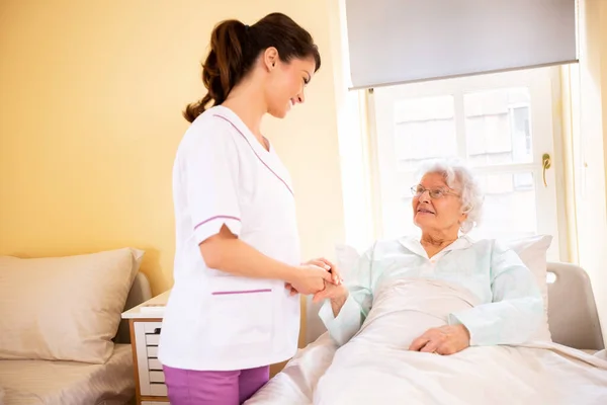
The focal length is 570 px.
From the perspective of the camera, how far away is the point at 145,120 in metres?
2.55

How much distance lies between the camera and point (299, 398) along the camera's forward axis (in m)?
1.47

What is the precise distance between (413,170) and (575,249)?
0.76 metres

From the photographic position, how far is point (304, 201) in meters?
2.37

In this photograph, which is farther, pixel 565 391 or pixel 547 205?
pixel 547 205

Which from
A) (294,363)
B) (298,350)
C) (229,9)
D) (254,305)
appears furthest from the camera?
(229,9)

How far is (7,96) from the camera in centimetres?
274

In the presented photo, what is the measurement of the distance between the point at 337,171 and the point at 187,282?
1.19m

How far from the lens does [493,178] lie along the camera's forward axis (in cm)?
251

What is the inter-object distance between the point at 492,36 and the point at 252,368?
1621 mm

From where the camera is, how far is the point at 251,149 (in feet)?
4.13

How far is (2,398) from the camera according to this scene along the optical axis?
182 centimetres

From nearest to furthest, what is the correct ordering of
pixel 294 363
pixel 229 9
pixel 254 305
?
1. pixel 254 305
2. pixel 294 363
3. pixel 229 9

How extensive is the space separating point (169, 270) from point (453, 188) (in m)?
1.34

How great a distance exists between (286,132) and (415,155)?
64 cm

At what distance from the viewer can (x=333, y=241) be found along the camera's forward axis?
234 centimetres

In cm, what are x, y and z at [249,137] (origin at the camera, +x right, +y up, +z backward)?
(-12, 15, -126)

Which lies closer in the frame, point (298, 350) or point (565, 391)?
point (565, 391)

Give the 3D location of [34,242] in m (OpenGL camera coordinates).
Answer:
(-1.30, -0.19, -2.73)

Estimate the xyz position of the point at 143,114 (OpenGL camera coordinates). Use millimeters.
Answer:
(-723, 395, -2549)

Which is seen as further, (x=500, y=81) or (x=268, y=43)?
(x=500, y=81)

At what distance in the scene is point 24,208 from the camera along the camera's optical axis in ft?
8.96

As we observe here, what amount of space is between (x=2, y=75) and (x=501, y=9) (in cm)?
230
